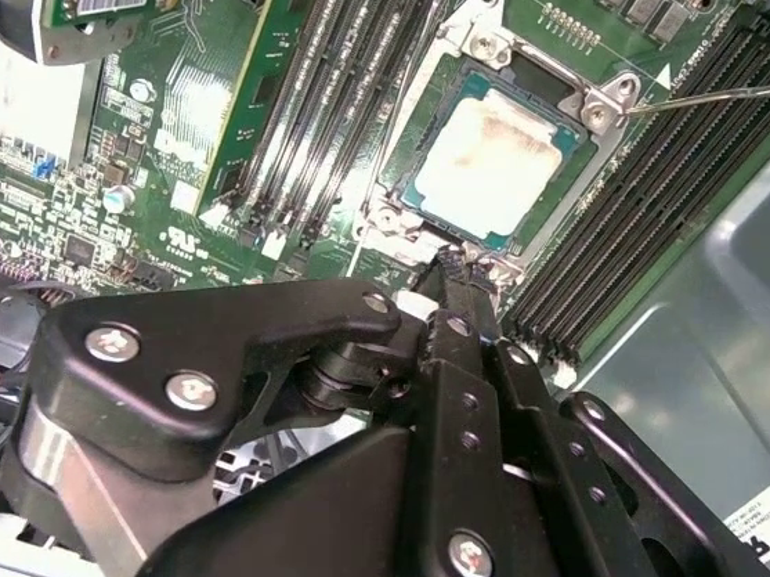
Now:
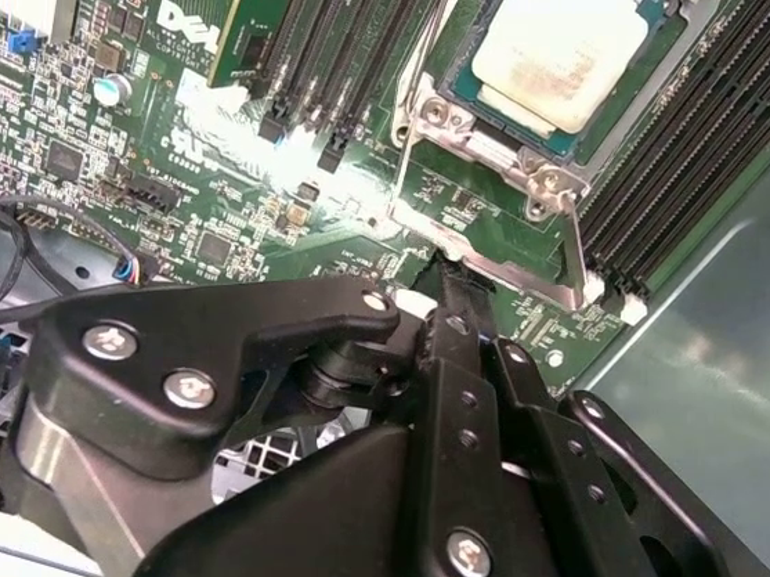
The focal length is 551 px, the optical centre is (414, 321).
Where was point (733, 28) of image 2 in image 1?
[638, 151]
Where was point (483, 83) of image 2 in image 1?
[424, 197]
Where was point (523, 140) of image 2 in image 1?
[463, 238]
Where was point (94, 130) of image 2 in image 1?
[104, 227]
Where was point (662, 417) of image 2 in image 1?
hidden
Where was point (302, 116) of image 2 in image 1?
[276, 219]
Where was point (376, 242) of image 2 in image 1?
hidden
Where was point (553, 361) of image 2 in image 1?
hidden
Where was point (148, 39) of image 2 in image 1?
[147, 159]
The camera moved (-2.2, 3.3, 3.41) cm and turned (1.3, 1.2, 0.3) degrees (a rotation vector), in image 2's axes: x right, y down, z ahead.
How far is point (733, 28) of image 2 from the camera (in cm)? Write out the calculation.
Same point in image 1: (638, 151)
Lens distortion: small
With the camera's turn undone = (638, 151) rotated by (-1.3, -1.2, -0.3) degrees = (622, 165)
Parallax in y = 165 - 28 = 137 px
Pixels from centre = 165 - 321 = -156 px
Depth = (focal length * move down - pixels from centre * move ahead) / parallax = (551 * 3.3 - (-156) * 3.41) / 137 = (1818.3 - (-531.96)) / 137 = 2350.26 / 137 = 17.2 cm
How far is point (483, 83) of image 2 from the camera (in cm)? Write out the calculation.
Same point in image 1: (424, 197)
Lens distortion: small
With the camera's turn undone = (424, 197) rotated by (-1.3, -1.2, -0.3) degrees = (412, 210)
Parallax in y = 210 - 83 = 127 px
Pixels from centre = 210 - 321 = -111 px
Depth = (focal length * move down - pixels from centre * move ahead) / parallax = (551 * 3.3 - (-111) * 3.41) / 127 = (1818.3 - (-378.51)) / 127 = 2196.81 / 127 = 17.3 cm
